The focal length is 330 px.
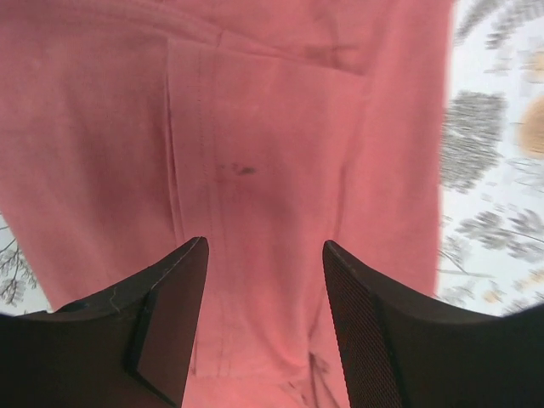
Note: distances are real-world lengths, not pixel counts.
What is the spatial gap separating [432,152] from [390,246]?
6.5 cm

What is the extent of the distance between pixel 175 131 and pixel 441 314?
0.147 metres

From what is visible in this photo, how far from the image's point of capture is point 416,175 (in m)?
0.206

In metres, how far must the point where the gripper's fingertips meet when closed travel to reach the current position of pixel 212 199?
0.053

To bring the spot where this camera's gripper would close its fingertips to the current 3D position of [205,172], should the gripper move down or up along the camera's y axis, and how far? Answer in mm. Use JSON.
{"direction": "up", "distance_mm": 37}

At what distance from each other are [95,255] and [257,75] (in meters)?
0.133

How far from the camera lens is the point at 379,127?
0.629ft

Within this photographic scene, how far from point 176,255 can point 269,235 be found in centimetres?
8.6

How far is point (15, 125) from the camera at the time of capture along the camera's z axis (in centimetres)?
15.9

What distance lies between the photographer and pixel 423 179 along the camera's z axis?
0.684 feet

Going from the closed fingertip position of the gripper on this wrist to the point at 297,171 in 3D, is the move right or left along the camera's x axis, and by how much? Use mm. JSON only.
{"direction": "right", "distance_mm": 20}

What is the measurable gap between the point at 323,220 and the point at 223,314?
0.087 m

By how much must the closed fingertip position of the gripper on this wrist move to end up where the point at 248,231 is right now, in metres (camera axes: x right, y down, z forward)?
(-0.008, -0.004, 0.048)

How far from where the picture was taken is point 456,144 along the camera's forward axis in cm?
20.4

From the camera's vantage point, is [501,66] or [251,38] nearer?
[251,38]

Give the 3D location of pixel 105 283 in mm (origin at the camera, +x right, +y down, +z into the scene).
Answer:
(-94, 45, 195)

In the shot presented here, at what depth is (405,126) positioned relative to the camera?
0.637 feet

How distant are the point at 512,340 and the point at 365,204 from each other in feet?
0.566

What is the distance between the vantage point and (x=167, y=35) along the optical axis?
0.515 ft

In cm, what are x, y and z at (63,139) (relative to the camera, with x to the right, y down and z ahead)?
(-10.1, -3.4, 16.5)

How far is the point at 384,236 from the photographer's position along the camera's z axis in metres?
0.218

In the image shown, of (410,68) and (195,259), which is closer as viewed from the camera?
(195,259)

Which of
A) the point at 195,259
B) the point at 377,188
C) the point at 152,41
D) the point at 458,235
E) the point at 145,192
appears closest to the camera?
the point at 195,259

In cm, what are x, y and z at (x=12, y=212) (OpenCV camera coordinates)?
(-13.2, 0.3, 17.2)

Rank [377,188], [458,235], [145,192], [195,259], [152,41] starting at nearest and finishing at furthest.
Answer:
[195,259] → [152,41] → [145,192] → [377,188] → [458,235]

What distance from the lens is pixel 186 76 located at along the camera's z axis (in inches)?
6.48

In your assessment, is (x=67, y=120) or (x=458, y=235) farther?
(x=458, y=235)
